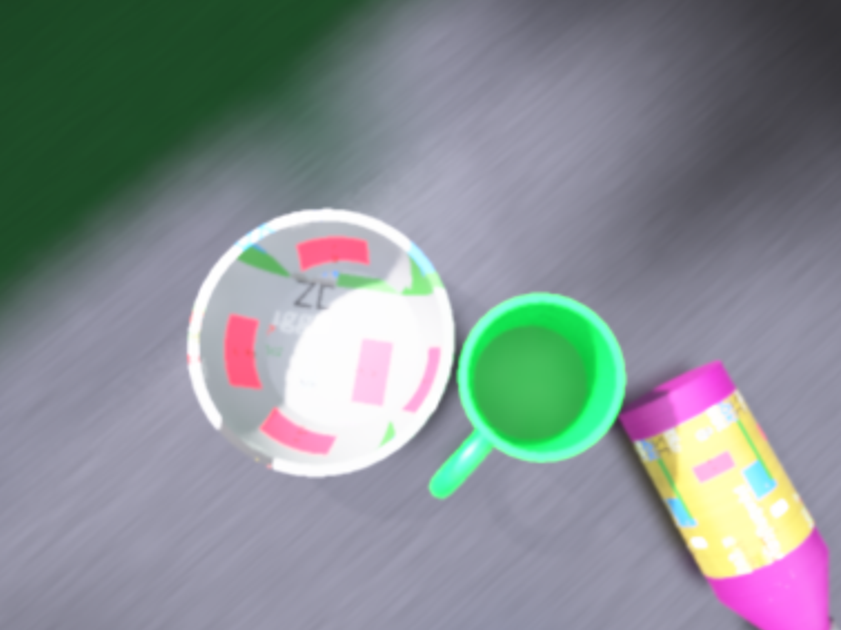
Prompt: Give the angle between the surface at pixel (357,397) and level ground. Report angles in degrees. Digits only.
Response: 0

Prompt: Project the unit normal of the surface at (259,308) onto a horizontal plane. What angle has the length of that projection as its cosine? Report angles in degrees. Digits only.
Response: 32

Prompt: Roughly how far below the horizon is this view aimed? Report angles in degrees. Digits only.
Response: 81

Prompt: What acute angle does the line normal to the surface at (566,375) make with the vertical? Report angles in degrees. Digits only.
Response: 0

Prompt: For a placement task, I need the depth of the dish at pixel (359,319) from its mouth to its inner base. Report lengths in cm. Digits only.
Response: 5

